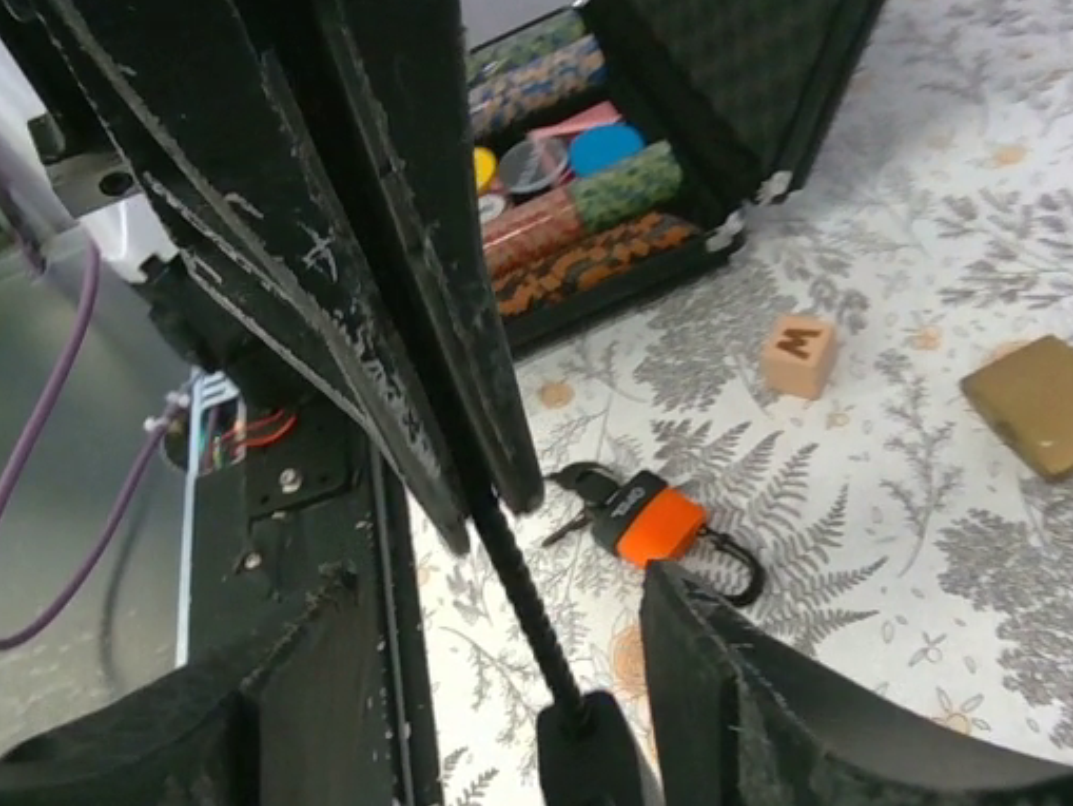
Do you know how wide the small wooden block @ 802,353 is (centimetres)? I'd put it at 3.6cm.
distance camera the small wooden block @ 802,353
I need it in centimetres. The depth is 47.0cm.
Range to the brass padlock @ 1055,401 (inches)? Maybe 16.8in.
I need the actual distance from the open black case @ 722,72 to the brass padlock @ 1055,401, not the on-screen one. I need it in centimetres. Around 28.3cm.
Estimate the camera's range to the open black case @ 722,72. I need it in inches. About 22.2in.
